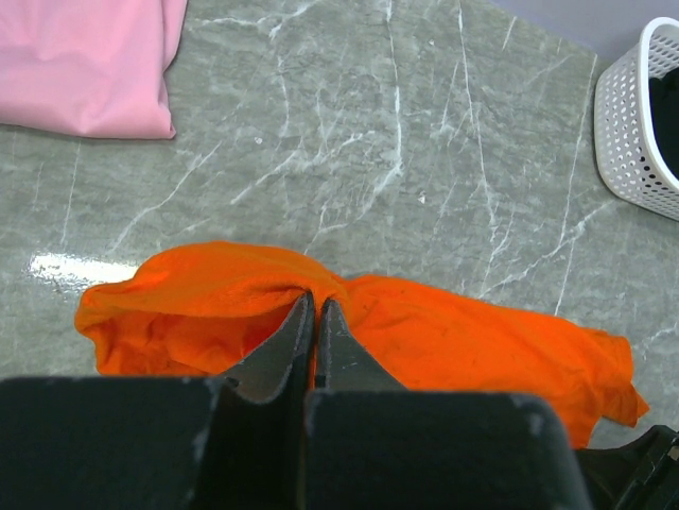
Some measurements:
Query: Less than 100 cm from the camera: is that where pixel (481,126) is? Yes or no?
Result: yes
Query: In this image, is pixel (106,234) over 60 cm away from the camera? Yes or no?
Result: no
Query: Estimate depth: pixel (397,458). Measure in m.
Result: 0.030 m
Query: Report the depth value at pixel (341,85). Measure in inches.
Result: 16.7 in
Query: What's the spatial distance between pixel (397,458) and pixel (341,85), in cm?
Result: 43.9 cm
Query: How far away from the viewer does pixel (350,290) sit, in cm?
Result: 36.2 cm
